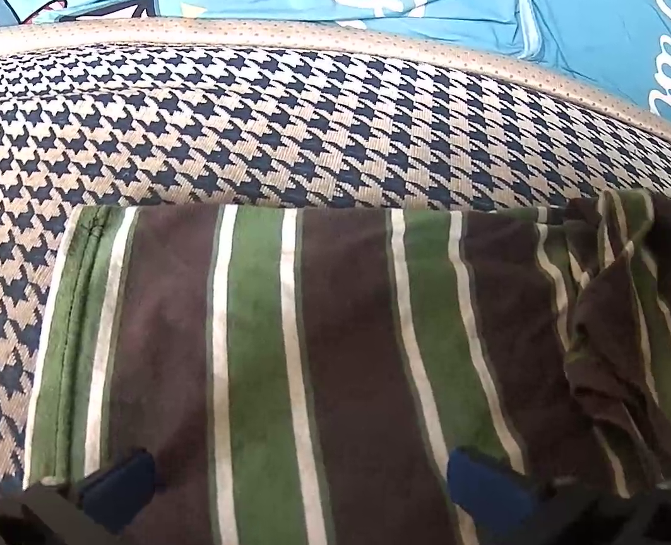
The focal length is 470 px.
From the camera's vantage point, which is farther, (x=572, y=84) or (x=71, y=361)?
(x=572, y=84)

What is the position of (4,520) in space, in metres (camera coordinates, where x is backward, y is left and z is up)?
(-0.066, 0.066, -0.047)

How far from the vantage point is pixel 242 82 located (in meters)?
0.311

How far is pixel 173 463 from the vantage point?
144 mm

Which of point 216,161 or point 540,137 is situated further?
point 540,137

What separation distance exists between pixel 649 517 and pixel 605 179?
27.4cm

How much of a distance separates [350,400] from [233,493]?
55mm

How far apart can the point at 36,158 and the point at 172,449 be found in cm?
22.0

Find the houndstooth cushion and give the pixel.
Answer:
[170, 128]

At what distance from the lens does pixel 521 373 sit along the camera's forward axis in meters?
0.183

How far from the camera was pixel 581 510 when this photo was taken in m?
0.074

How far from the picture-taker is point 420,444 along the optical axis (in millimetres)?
160

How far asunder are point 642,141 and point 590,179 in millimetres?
120

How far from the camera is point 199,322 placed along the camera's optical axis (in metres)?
0.182

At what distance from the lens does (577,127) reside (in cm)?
32.1

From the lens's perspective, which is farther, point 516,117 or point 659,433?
point 516,117

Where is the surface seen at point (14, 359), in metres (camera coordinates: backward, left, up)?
(-0.168, 0.140, -0.033)

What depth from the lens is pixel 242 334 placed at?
7.14 inches
